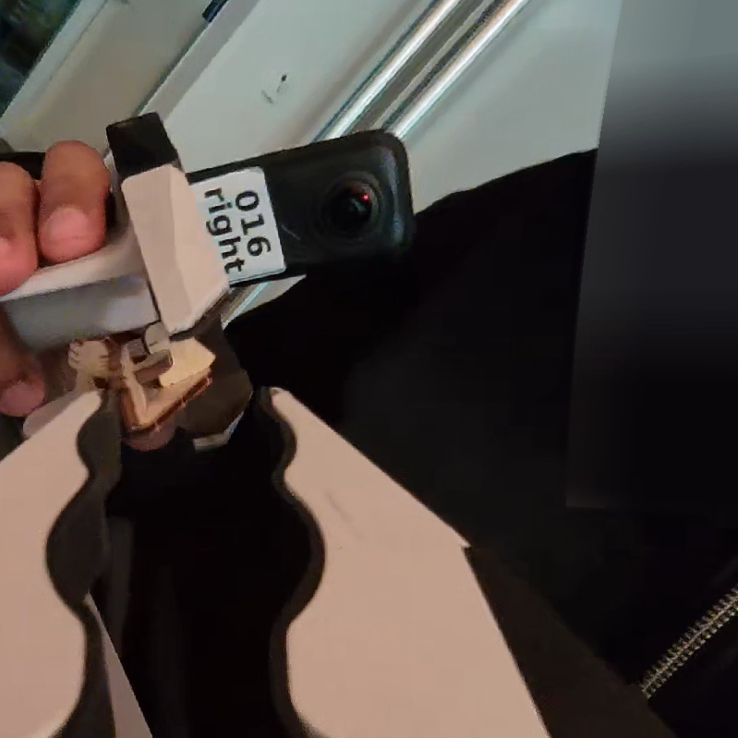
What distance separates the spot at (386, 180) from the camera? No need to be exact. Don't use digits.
Twenty-eight centimetres.
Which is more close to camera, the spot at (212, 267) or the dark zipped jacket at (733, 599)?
The spot at (212, 267).
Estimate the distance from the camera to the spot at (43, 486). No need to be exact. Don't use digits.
Ten centimetres.
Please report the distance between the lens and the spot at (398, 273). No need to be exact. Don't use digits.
Thirty-six centimetres.
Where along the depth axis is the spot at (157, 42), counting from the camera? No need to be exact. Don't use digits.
Three hundred thirty-four centimetres.
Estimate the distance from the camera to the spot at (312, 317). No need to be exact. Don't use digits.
Thirty-seven centimetres.
